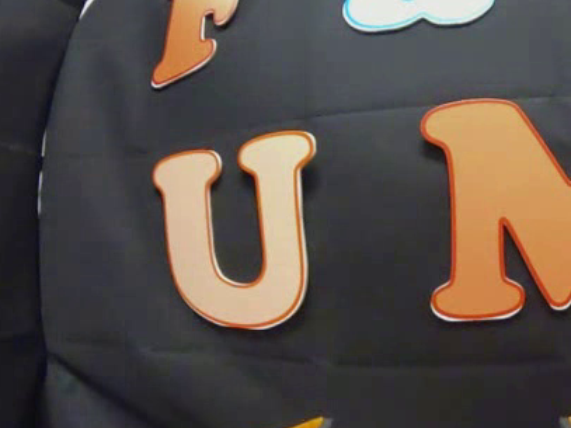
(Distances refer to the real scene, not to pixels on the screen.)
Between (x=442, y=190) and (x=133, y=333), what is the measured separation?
0.61 meters

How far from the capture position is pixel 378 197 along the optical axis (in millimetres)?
587

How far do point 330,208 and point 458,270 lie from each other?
0.646ft

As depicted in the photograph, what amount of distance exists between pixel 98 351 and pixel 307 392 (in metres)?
0.46

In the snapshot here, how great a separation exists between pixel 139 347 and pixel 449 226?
604 mm

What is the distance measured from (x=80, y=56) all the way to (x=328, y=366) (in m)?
0.90

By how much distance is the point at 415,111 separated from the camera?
57.0 centimetres

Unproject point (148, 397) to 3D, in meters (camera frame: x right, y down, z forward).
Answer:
(-0.293, 0.381, 0.780)

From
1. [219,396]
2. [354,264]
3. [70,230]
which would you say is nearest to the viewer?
[354,264]

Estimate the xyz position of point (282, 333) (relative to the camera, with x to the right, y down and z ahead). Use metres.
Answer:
(-0.011, 0.199, 0.651)

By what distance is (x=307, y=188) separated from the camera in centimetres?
62.7

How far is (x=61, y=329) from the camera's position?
864 mm

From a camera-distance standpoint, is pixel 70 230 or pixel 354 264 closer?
pixel 354 264

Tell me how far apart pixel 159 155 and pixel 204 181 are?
0.13 metres

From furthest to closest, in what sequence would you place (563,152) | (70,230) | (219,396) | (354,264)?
(70,230) → (219,396) → (354,264) → (563,152)

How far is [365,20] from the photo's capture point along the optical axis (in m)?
0.63

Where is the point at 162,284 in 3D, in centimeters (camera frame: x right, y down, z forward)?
(-22.2, 13.1, 76.1)

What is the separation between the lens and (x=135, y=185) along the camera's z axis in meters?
0.80

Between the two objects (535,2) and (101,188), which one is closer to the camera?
(535,2)

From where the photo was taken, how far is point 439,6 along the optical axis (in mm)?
575

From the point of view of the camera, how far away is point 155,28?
2.766 ft

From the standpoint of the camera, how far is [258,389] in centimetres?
67.8
